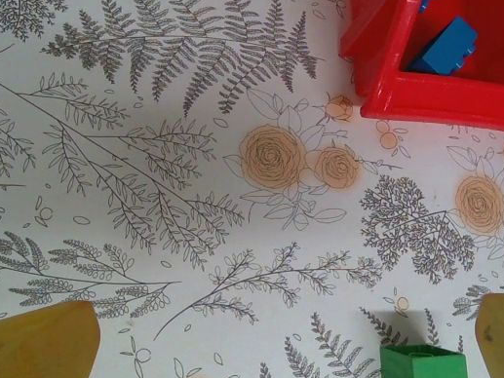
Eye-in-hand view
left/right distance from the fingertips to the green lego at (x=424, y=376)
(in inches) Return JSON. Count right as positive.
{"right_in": 3}
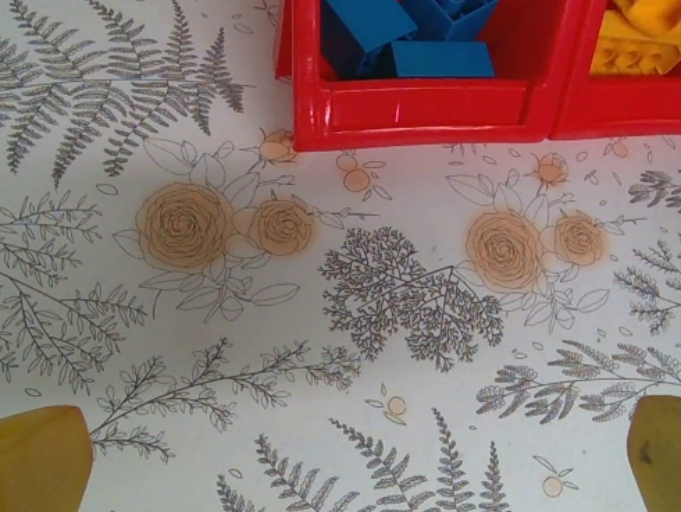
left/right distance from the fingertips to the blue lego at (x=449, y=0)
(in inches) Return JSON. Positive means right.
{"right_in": 2}
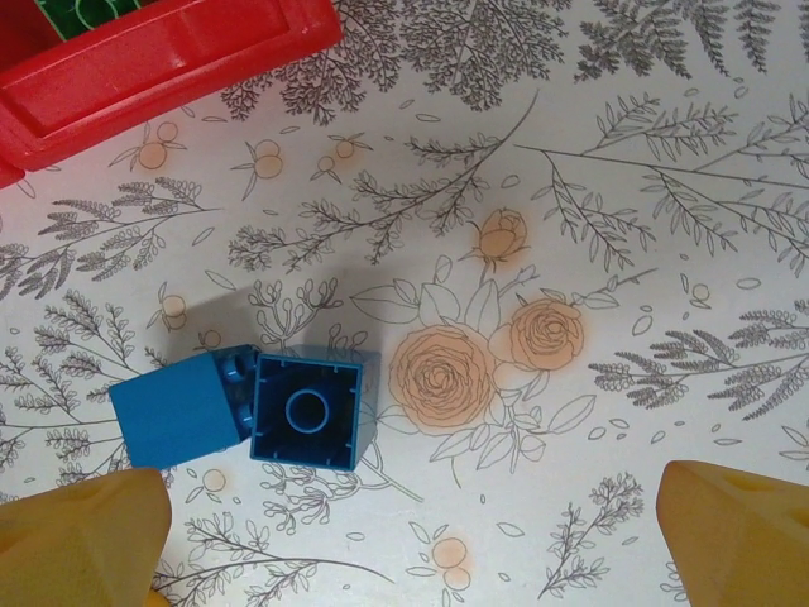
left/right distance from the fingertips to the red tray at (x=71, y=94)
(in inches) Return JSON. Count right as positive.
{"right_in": -4}
